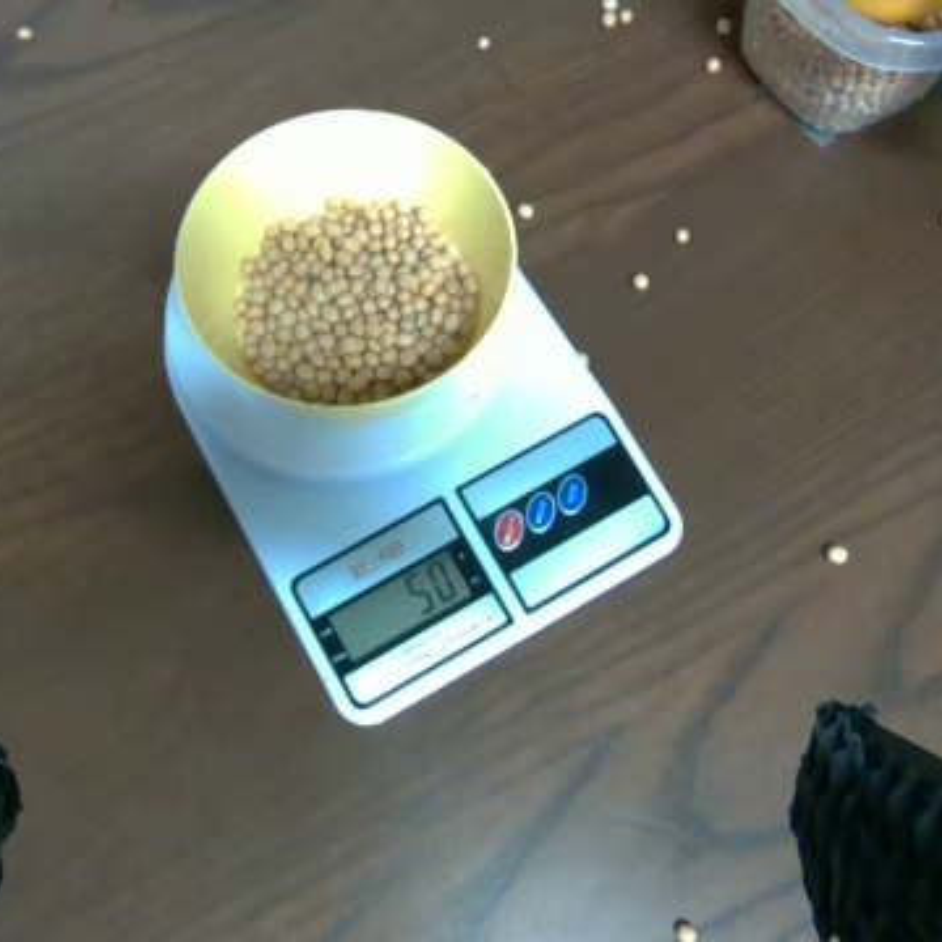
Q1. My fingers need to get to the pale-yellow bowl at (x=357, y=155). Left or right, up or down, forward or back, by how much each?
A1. Left 1.9 cm / up 3.7 cm / forward 27.8 cm

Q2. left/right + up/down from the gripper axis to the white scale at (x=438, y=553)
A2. Right 1.2 cm / down 10.0 cm

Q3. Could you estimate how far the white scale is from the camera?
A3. 32.7 cm

